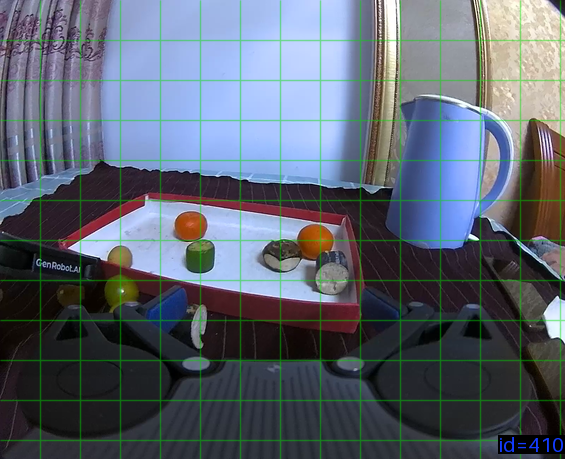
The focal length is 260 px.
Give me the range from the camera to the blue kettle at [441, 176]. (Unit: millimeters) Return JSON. {"answer_mm": 318}
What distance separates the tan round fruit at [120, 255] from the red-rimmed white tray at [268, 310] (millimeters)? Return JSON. {"answer_mm": 168}
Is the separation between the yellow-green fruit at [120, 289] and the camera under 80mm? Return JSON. {"answer": false}
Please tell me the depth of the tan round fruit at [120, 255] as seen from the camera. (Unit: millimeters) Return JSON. {"answer_mm": 243}
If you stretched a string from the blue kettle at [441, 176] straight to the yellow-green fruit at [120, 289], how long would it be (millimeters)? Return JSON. {"answer_mm": 410}
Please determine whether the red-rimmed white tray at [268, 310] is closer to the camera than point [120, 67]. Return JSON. {"answer": true}
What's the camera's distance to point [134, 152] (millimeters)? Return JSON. {"answer_mm": 1057}
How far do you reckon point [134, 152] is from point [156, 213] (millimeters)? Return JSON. {"answer_mm": 862}
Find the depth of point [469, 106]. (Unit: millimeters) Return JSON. {"answer_mm": 272}
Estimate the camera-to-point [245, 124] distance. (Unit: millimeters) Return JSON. {"answer_mm": 908}
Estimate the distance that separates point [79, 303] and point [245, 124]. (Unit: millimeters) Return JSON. {"answer_mm": 849}
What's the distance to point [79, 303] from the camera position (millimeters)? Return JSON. {"answer_mm": 187}
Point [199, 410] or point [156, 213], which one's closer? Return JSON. {"answer": "point [199, 410]"}
